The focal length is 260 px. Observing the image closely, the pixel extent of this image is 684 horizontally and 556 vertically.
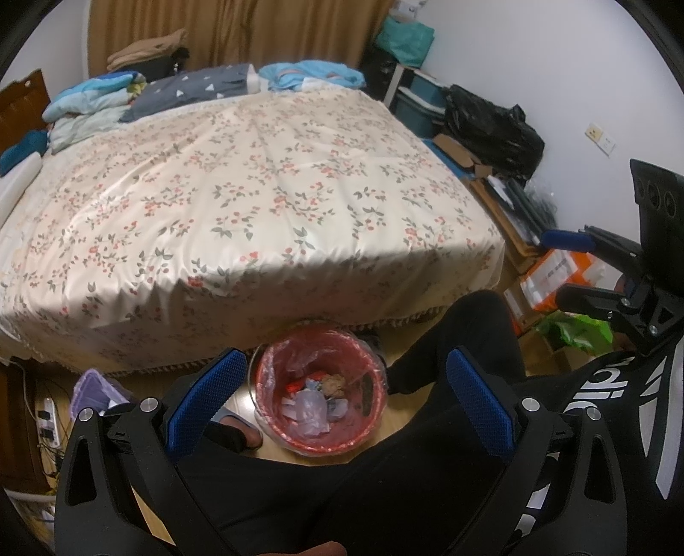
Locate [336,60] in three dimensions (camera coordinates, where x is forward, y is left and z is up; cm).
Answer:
(172.5, 3.0, 192.8)

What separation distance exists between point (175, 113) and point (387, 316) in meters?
1.103

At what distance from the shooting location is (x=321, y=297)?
1.771 feet

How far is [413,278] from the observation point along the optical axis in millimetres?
575

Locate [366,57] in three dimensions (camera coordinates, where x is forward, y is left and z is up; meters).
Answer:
(1.691, -0.233, 1.954)

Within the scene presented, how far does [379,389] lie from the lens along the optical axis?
59.1cm

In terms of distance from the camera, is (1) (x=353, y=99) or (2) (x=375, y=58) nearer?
(1) (x=353, y=99)

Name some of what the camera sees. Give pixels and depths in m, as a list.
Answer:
- trash bin (321, 394): 0.720 m

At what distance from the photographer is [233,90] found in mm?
843

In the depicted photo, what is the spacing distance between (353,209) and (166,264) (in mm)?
372

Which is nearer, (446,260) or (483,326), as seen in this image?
(483,326)

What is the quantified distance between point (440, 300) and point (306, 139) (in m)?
0.606

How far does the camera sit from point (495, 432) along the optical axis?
2.57 inches

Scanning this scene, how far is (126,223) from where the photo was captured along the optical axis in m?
0.405

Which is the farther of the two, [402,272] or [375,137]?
[375,137]

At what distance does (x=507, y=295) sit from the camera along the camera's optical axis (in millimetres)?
1069

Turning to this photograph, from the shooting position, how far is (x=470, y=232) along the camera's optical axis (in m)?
0.575

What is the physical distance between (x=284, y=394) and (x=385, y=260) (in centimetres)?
51.6
